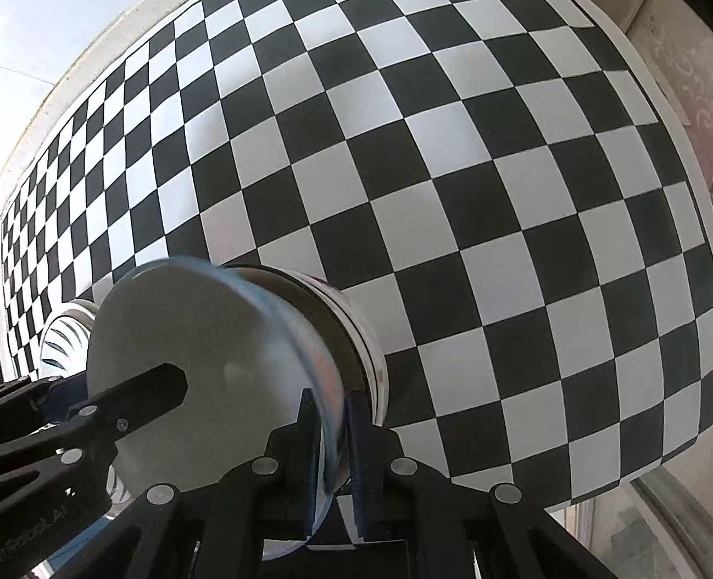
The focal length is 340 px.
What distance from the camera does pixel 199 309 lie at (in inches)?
5.27

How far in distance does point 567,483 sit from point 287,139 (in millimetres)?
282

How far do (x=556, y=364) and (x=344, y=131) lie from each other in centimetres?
18.3

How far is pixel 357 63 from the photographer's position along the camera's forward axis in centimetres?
19.0

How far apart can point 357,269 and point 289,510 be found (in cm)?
14.2

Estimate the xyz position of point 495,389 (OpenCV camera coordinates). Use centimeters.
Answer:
(7.8, 5.3, 17.0)

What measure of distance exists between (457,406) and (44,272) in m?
0.461

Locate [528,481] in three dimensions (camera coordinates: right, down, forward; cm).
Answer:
(10.7, 11.3, 16.2)

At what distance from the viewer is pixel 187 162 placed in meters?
0.222

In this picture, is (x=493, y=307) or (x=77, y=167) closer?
(x=493, y=307)

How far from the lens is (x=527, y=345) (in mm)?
166

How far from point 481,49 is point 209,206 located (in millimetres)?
215

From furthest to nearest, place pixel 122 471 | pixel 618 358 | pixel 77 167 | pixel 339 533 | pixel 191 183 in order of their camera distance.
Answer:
pixel 77 167, pixel 191 183, pixel 339 533, pixel 618 358, pixel 122 471

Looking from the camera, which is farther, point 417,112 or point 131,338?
point 417,112

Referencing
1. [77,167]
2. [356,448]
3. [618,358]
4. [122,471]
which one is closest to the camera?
[356,448]

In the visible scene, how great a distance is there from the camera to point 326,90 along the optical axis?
19.5 cm

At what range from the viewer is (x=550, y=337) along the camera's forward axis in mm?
163

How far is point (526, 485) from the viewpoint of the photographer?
0.163 metres

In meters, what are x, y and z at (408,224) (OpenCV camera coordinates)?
(0.029, -0.036, 0.183)

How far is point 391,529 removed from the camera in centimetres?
6.2

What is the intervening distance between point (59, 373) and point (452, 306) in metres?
0.360

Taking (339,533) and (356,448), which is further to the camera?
(339,533)

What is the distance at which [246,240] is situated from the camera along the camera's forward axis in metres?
0.208
